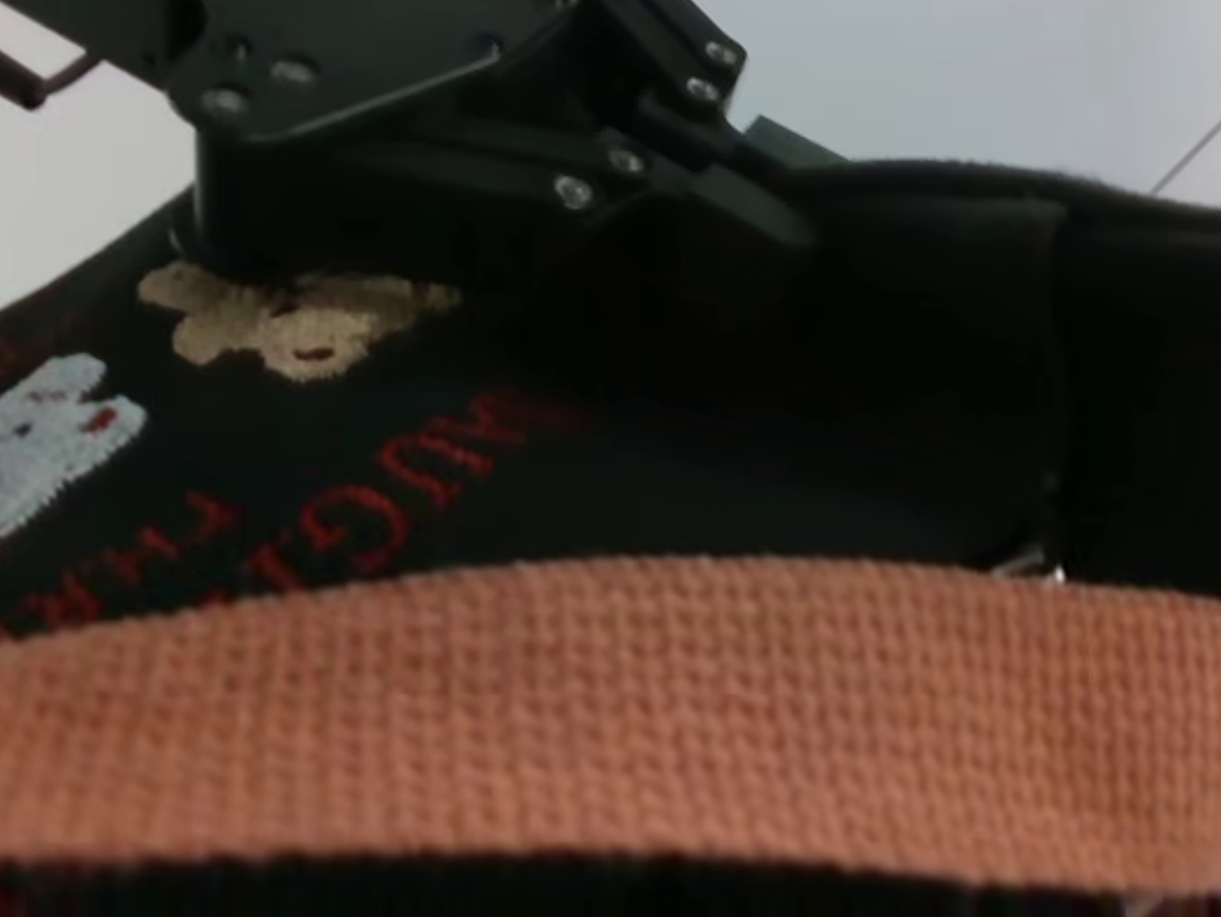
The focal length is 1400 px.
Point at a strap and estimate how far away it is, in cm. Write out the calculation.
Pixel: (600, 711)
Endpoints: (601, 852), (611, 559)
Apparent span = √((611 - 601)² + (852 - 559)²) = 293 px
Physical span ≈ 2.2 cm
Distance = focal length · physical span / apparent span = 1400 · 2.2 / 293 = 10.5 cm
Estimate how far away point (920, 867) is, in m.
0.100
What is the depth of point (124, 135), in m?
0.658
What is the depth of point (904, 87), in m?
0.673
